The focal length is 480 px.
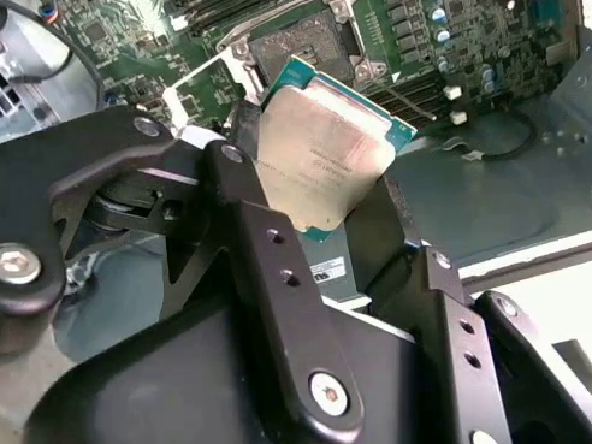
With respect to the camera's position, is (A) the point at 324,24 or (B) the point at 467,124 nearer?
(A) the point at 324,24

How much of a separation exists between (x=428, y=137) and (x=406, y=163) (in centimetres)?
2.8

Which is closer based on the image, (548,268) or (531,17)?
(548,268)

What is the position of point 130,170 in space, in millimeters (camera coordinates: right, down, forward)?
(-33, -10, 95)

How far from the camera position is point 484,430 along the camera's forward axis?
73 mm

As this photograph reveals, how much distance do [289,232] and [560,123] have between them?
10.41 inches

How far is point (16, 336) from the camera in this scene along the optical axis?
0.198 feet

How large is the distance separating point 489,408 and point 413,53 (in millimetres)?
285

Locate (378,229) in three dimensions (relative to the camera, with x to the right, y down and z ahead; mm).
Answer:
(24, 2, 142)

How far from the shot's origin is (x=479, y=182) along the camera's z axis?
11.99 inches

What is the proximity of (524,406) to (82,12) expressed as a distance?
32.9 centimetres

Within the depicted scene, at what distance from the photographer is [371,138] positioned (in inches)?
5.59

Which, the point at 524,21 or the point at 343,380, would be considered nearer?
the point at 343,380

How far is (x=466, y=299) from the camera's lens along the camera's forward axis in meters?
0.115

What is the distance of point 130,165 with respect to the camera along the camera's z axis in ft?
0.306

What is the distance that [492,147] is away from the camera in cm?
32.5

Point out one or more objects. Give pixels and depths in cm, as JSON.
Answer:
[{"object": "cpu", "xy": [325, 155], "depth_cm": 14.5}]

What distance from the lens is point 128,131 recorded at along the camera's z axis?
0.097m
